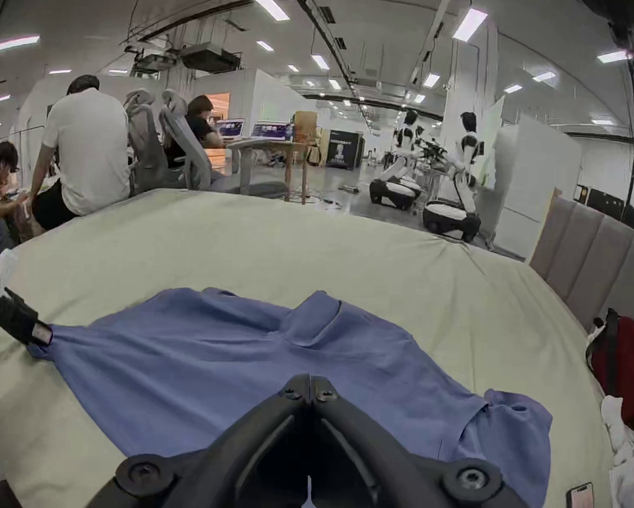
The 3D distance between the spot at pixel column 273, row 145 and the spot at pixel column 325, row 231 comes to 124.7 cm.
When the spot at pixel column 454, row 388 and the spot at pixel column 310, row 304 are compared by camera distance, the farther is the spot at pixel column 310, row 304.
The distance from the camera to the spot at pixel column 107, row 230 is 60.1 cm.
Seen from the camera, the spot at pixel column 354, row 364 lies at a depth of 27.4 cm.
The photo places the spot at pixel column 325, row 231 at a depth of 75.3 cm.
The spot at pixel column 273, row 145 has a depth from the camera of 167.7 cm.
Seen from the camera, the spot at pixel column 324, row 230 lies at a depth of 76.0 cm.
